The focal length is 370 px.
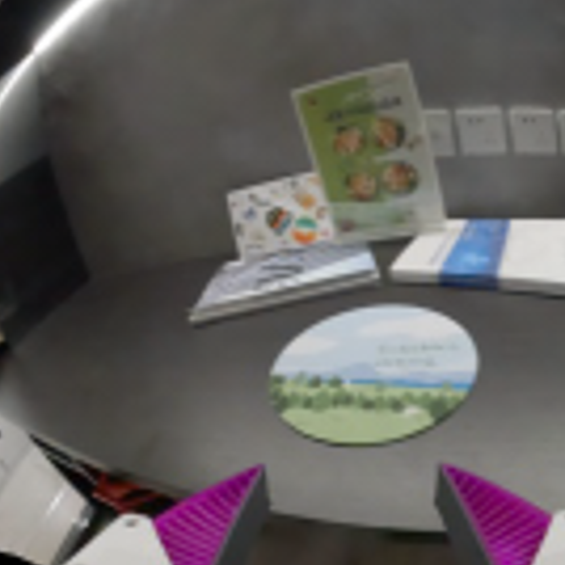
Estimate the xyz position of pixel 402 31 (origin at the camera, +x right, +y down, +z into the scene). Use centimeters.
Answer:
(19.4, -47.8, 54.0)

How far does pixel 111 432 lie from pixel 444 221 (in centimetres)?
60.9

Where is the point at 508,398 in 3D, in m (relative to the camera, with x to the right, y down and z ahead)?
(0.193, 0.097, 0.264)

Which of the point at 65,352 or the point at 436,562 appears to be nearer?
the point at 65,352

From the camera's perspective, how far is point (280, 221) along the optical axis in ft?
2.490

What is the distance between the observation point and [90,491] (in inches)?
48.04

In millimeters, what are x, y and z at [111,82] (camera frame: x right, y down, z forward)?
(-487, -555, 807)

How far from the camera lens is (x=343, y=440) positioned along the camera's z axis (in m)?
0.281

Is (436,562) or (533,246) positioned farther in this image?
(436,562)

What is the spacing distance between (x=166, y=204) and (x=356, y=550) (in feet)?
3.904

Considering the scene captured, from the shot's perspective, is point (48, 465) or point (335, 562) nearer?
point (335, 562)

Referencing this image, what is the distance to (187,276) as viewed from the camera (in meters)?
0.843

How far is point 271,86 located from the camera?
683 millimetres

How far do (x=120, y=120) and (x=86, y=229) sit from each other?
0.388m

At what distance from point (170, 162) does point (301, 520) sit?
2.718 feet

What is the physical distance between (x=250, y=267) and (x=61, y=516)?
1.543 metres

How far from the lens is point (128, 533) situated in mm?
85

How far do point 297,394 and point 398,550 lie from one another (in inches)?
38.51

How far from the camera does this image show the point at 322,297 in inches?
21.50

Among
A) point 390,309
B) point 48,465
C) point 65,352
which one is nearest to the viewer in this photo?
point 390,309

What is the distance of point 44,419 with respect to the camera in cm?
45.6

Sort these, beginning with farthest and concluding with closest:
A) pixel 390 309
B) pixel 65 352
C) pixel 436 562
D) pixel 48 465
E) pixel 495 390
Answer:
pixel 48 465 → pixel 436 562 → pixel 65 352 → pixel 390 309 → pixel 495 390

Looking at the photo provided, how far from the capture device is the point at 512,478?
0.640 feet
